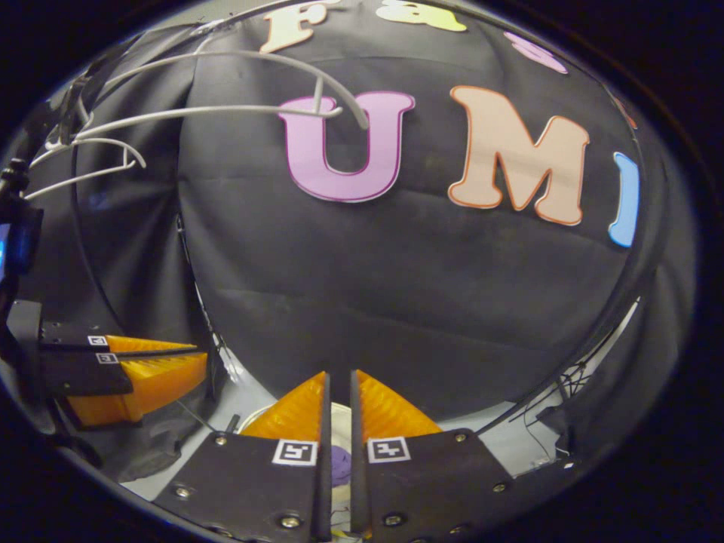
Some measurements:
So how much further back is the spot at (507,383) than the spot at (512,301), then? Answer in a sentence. It's 103 mm deeper.
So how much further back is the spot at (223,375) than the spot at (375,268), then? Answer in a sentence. It's 300 mm deeper.
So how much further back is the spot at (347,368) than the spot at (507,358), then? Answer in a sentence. It's 129 mm deeper.
